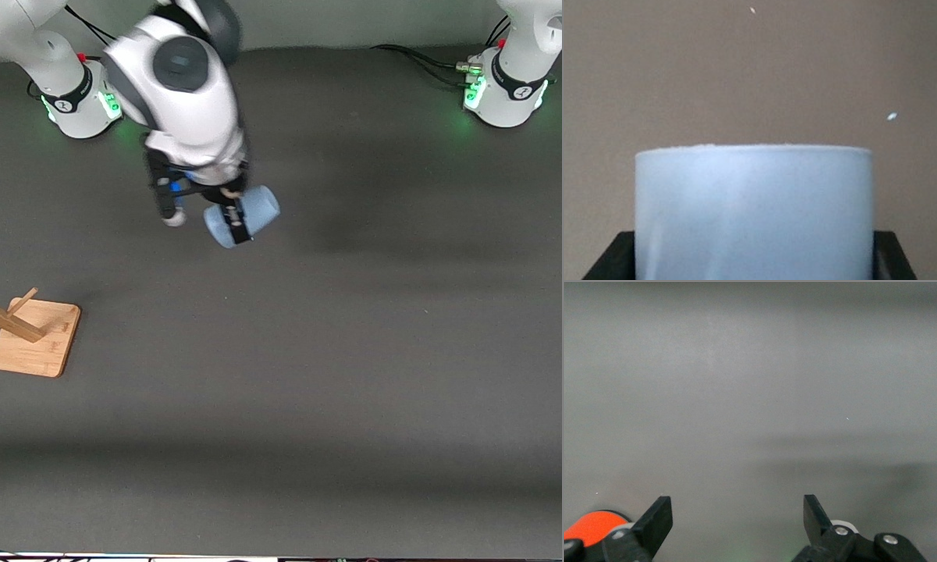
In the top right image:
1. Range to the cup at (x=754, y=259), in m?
The camera is 0.117 m from the cup at (x=754, y=259).
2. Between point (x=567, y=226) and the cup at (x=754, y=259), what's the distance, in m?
My estimate is 0.375 m.
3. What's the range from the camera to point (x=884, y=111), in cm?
39.9 cm from the camera.
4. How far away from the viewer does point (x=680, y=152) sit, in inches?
Around 4.8 in.
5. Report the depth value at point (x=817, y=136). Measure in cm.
Looks like 40.9 cm.
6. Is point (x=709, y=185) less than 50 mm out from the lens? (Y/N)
N
